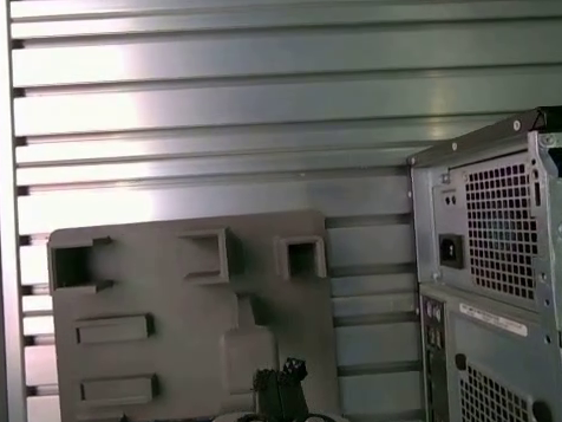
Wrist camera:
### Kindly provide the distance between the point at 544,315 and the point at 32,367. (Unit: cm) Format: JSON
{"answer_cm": 35.3}

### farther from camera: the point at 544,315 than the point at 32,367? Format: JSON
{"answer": false}

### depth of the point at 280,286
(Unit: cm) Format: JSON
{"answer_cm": 37.0}

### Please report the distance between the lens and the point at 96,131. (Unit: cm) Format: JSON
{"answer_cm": 36.6}

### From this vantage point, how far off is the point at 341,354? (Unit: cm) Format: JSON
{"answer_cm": 37.9}

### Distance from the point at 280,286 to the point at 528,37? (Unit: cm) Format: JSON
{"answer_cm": 29.2}

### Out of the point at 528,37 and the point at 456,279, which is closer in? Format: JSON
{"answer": "point at 456,279"}

